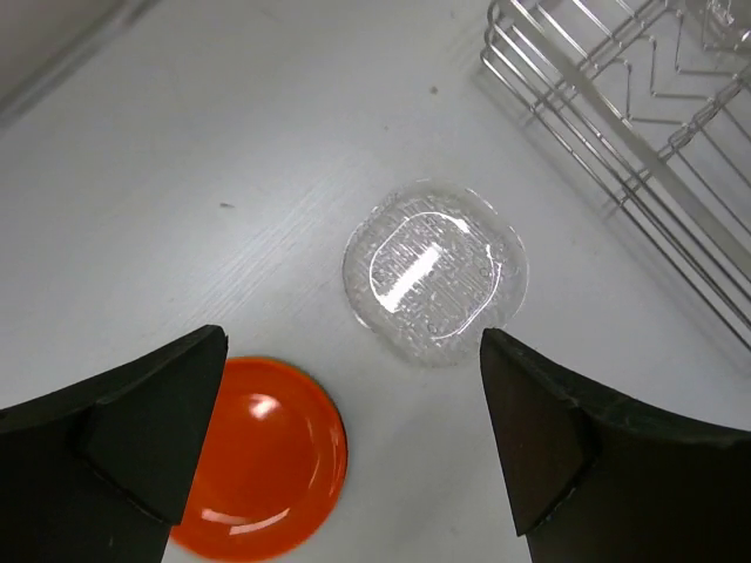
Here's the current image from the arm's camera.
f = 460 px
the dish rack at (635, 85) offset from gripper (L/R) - right: 24.9 cm
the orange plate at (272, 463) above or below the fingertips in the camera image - below
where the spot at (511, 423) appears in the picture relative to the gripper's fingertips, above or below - below
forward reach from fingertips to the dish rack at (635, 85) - 32.7 cm
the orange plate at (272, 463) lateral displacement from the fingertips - left: 6.8 cm
